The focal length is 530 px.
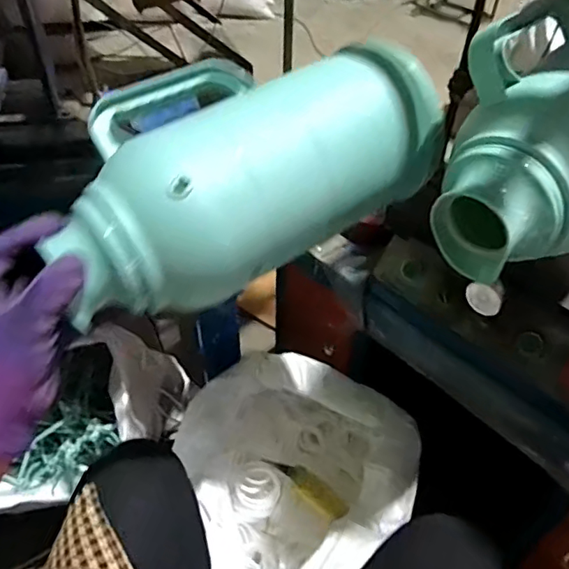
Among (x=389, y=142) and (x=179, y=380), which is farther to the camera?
(x=179, y=380)

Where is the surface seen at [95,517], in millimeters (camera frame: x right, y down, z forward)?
(-179, 221, 508)

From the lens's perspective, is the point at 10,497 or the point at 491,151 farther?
the point at 10,497

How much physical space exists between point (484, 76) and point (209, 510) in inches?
22.84

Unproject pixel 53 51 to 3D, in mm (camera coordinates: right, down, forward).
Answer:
(-406, -410, 942)

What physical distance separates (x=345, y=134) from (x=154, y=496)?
0.408 meters

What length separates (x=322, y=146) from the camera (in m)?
0.436

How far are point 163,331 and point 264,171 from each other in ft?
3.939

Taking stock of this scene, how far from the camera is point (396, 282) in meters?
0.768

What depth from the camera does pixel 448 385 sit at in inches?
29.85

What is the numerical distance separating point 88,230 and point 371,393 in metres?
0.531

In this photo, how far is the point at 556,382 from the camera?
0.652m

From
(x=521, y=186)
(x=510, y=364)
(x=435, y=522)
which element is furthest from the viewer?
(x=510, y=364)

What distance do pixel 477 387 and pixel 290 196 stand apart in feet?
1.513

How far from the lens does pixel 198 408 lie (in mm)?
772

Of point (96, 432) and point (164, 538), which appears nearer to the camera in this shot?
point (164, 538)

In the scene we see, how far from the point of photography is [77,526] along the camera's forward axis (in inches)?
20.16

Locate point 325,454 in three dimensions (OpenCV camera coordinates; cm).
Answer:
(6.7, 27.8, 86.9)

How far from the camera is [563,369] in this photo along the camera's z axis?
644mm

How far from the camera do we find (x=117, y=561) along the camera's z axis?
482 mm

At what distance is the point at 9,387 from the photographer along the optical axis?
1.170 feet

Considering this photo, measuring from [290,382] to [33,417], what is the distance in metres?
0.518

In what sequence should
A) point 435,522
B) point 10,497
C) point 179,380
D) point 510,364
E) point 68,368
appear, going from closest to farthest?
point 435,522
point 510,364
point 10,497
point 68,368
point 179,380
